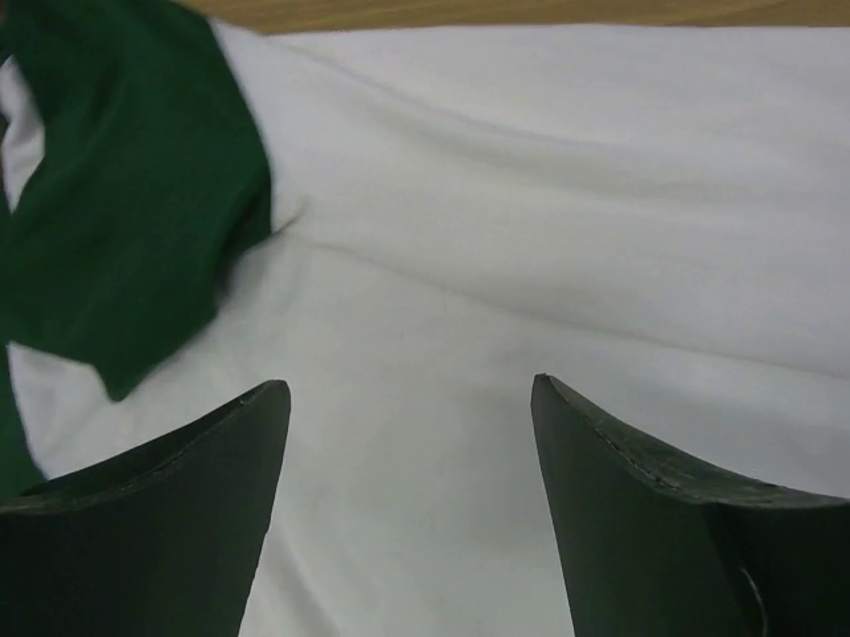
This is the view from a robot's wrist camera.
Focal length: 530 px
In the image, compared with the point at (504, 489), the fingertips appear higher.
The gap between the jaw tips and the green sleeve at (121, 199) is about 23 centimetres.
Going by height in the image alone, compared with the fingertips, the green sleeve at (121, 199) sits higher.
